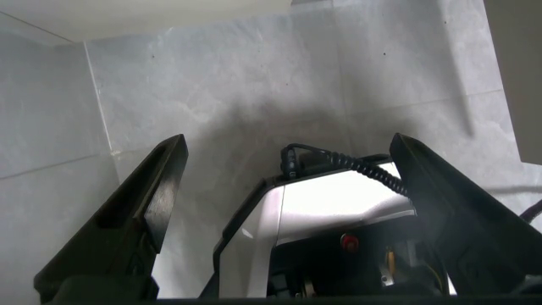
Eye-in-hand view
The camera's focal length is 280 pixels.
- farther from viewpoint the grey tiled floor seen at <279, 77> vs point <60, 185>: the grey tiled floor seen at <279, 77>
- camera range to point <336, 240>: 437 millimeters
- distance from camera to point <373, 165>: 418 millimeters
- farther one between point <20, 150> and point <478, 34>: point <478, 34>
